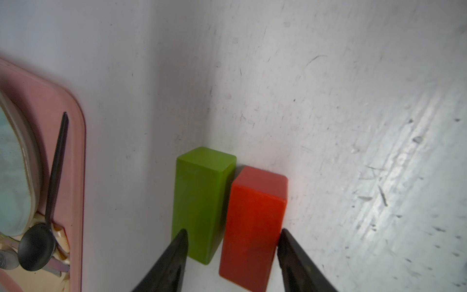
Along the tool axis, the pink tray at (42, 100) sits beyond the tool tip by 4.5 inches.
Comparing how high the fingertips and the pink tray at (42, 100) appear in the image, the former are lower.
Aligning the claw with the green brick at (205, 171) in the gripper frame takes 0.6 inches left and 1.3 inches up.
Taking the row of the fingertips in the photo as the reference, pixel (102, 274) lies below it.
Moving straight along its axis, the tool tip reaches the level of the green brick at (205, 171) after 0.5 inches.
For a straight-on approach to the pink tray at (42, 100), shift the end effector 8.0 inches left and 1.8 inches up.
